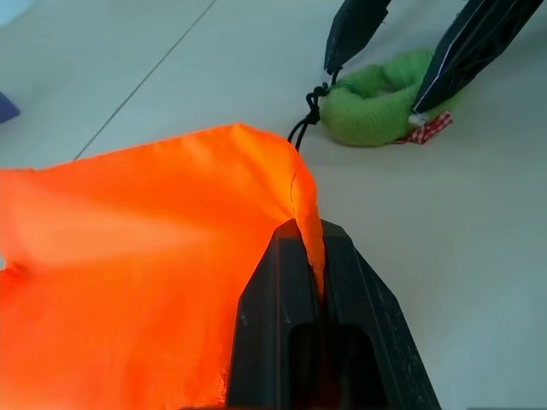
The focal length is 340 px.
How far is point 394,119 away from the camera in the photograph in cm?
16.2

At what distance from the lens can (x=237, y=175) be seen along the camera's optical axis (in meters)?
0.131

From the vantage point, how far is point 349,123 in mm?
169

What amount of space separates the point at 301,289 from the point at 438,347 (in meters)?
0.076

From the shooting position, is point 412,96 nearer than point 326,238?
No

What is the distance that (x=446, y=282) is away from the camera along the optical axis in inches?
4.91

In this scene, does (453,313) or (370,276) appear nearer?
(370,276)

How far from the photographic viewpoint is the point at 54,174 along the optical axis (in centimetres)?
15.2

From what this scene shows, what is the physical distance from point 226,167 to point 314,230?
0.209 feet

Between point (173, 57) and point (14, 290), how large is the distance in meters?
0.224

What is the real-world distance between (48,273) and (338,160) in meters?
0.162

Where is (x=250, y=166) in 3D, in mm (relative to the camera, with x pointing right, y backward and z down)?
(-8, -127, -15)

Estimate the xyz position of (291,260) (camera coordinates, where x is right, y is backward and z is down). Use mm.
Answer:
(4, -71, 11)

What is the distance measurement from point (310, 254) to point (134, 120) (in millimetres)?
228

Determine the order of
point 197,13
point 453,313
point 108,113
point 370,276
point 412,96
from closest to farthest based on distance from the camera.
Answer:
point 370,276 < point 453,313 < point 412,96 < point 108,113 < point 197,13

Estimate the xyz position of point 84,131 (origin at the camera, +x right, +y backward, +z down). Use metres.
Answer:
(-0.151, -0.266, -0.060)

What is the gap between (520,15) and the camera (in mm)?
133

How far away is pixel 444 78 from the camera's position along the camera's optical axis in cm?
14.4

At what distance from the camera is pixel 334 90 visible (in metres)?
0.179

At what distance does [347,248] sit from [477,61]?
124 millimetres

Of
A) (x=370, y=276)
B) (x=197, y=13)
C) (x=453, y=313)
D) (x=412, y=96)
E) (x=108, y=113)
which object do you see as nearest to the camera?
(x=370, y=276)

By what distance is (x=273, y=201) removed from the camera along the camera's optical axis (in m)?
0.127

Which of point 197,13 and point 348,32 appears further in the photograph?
point 197,13
